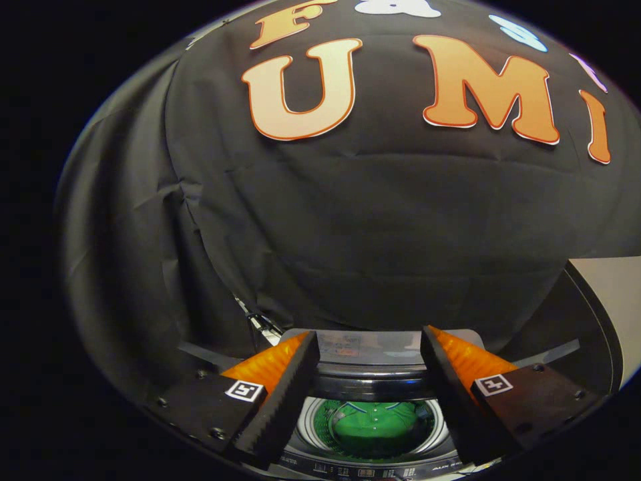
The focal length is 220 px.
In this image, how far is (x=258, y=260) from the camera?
2.322 ft

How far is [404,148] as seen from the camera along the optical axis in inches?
15.76

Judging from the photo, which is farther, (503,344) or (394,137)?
(503,344)

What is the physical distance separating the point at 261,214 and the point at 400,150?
16.46 inches

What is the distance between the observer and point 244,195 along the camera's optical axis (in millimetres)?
591

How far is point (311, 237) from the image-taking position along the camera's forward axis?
594 millimetres

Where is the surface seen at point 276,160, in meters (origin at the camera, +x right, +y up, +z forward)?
(-0.122, 0.229, 0.507)

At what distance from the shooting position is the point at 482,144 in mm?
328

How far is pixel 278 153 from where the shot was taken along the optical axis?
49.5cm

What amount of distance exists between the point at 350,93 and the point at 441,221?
1.347ft

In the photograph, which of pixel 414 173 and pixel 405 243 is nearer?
pixel 414 173

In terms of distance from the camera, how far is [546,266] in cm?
38.0

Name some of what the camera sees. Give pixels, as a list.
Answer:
- green garment (375, 423)
- raised lid (629, 307)
- control strip (369, 472)

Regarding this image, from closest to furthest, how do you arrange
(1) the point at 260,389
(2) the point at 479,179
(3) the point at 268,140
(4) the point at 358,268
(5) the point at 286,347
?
(1) the point at 260,389 → (5) the point at 286,347 → (2) the point at 479,179 → (3) the point at 268,140 → (4) the point at 358,268

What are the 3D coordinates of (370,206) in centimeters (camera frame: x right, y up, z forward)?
(11.7, 9.4, 49.5)

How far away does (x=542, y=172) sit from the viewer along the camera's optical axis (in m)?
0.28

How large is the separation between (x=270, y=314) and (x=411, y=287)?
0.59 m

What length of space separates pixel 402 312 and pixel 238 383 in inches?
26.42
